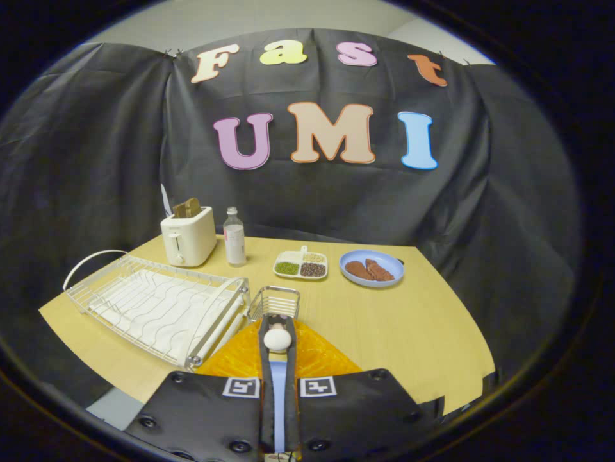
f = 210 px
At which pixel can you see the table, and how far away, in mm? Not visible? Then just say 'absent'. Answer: (x=410, y=321), 390 mm
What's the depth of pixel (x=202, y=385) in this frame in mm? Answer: That's 51 mm.
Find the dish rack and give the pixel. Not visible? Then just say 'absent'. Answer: (x=159, y=305)
